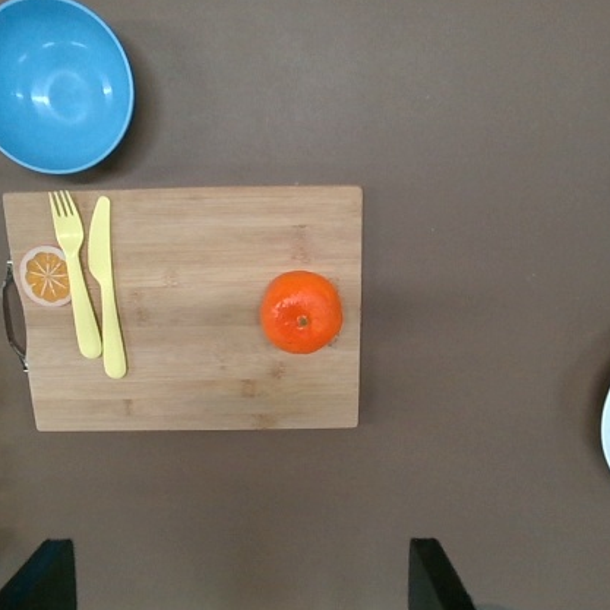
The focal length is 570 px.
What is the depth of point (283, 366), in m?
0.557
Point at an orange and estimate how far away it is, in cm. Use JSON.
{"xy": [299, 312], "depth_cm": 48.3}
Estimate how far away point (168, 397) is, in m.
0.566
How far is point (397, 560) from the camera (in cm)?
63.1
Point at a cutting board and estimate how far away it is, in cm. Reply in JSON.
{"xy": [198, 253], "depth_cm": 52.7}
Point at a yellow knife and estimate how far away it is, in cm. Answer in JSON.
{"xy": [101, 239], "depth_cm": 52.0}
